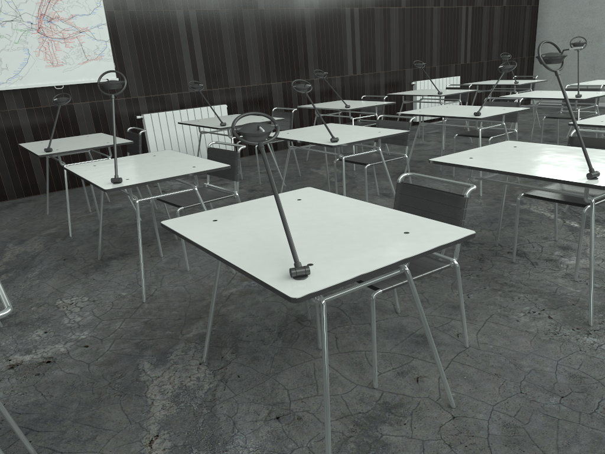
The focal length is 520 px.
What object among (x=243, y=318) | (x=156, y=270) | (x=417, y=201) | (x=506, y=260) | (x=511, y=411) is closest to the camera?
(x=511, y=411)

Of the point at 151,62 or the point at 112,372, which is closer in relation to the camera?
the point at 112,372

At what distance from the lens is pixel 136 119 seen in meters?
5.90

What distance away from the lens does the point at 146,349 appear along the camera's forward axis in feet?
7.81

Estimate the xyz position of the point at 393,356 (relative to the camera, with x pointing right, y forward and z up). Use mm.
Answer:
(382, 2191, -542)

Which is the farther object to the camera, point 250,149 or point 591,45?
point 591,45

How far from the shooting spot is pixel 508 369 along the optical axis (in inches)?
80.9

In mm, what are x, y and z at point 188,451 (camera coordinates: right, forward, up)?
(-381, 1755, -753)

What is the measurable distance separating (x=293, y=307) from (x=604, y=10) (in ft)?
29.4

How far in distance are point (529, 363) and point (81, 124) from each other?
16.6ft

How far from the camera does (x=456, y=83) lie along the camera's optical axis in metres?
8.76

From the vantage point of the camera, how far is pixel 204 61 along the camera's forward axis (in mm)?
6225

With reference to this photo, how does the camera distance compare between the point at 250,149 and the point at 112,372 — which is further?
the point at 250,149

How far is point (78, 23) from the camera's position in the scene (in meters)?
5.25

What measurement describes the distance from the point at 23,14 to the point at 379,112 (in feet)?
12.4

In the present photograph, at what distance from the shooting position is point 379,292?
1.84 m

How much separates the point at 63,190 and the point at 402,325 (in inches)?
177

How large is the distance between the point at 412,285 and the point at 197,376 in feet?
3.30

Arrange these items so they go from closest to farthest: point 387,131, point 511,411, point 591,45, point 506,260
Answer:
point 511,411, point 506,260, point 387,131, point 591,45

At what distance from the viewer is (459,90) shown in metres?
6.57

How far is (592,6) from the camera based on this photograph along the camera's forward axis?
29.4ft

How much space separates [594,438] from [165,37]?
18.5ft

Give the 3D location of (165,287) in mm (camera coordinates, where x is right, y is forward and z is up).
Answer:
(-788, 3019, -346)
